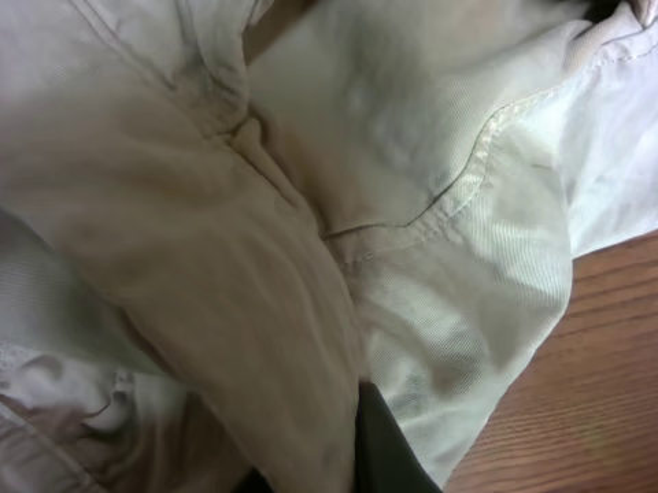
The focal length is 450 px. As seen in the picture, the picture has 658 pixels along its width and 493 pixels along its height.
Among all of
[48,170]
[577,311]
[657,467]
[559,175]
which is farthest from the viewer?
[657,467]

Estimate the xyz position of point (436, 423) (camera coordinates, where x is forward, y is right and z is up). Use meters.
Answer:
(0.192, 0.047, -0.077)

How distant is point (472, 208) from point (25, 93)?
15.8 centimetres

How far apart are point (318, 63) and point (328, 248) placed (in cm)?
6.5

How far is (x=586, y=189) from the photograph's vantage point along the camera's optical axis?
0.176 meters

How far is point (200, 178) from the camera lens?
14.7cm

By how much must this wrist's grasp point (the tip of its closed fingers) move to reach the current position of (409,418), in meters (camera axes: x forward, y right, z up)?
(0.089, 0.032, -0.037)

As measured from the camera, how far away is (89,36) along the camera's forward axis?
0.467 feet

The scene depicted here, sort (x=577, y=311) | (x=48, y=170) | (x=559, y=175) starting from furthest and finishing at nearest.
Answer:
1. (x=577, y=311)
2. (x=559, y=175)
3. (x=48, y=170)

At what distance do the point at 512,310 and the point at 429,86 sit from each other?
0.093 m

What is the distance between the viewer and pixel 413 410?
18.3 cm

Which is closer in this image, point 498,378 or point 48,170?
point 48,170

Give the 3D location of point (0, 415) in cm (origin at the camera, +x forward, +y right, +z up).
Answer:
(18.5, -13.6, -7.0)

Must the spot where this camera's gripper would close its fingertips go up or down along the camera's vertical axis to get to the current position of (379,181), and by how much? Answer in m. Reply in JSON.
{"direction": "up", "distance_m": 0.058}

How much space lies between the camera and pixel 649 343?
214 mm

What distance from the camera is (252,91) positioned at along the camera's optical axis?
15.4 centimetres

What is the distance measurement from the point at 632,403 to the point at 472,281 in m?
0.133

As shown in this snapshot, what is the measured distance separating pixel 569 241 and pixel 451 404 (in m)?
0.082

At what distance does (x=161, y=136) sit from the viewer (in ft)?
0.484

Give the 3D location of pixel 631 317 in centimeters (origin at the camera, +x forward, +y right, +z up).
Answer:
(20.6, 14.3, -3.3)

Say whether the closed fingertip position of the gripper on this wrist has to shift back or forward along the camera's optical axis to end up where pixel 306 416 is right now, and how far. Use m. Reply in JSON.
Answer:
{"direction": "back", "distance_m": 0.020}

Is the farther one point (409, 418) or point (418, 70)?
point (409, 418)

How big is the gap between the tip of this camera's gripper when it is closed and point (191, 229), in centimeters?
7.2

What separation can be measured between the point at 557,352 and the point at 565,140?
10.2cm

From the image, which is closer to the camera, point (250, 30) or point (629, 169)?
point (250, 30)

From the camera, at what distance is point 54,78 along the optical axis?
0.145m

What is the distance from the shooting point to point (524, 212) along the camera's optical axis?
167mm
